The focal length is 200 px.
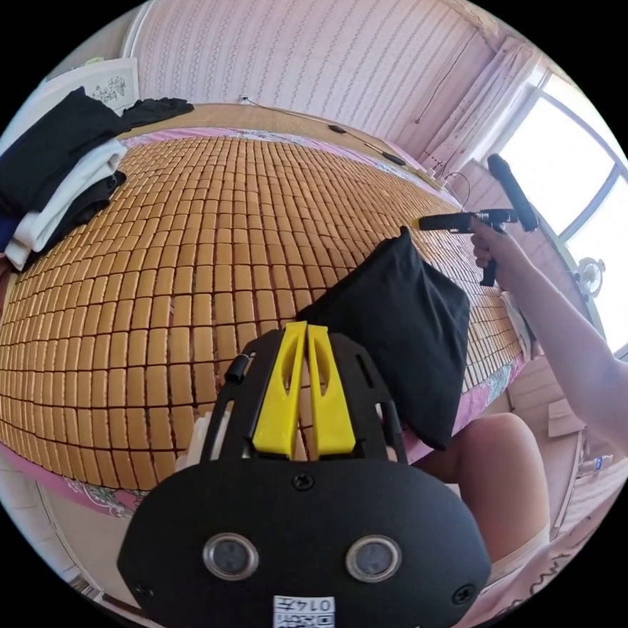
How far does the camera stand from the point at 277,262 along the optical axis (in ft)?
0.845

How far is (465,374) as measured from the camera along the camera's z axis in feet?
0.902

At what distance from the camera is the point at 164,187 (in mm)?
266

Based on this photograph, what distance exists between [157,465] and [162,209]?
0.348m

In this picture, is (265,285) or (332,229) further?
(332,229)

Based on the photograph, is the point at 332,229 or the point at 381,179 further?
the point at 381,179

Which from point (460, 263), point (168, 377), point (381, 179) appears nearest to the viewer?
point (168, 377)

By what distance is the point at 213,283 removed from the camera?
0.699 ft

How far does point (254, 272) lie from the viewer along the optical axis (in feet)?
0.781

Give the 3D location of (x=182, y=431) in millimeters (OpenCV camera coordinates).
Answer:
(-115, 101, 133)

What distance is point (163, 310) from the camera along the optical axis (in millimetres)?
177

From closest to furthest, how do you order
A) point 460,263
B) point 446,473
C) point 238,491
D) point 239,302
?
1. point 238,491
2. point 239,302
3. point 446,473
4. point 460,263

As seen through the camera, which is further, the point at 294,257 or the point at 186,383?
the point at 294,257

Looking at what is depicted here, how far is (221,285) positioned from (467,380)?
39.7cm

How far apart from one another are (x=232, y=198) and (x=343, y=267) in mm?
229

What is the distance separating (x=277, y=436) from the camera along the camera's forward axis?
6.0cm

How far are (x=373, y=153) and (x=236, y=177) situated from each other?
88.0 cm

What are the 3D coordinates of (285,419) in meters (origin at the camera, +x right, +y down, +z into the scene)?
(-0.010, 0.038, 0.066)

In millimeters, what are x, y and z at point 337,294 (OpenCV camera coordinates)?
(27, -23, 235)

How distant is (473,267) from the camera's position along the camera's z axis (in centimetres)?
51.7

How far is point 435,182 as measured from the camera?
0.900m

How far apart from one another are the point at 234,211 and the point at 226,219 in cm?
2.7

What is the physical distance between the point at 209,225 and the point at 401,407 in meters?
0.346
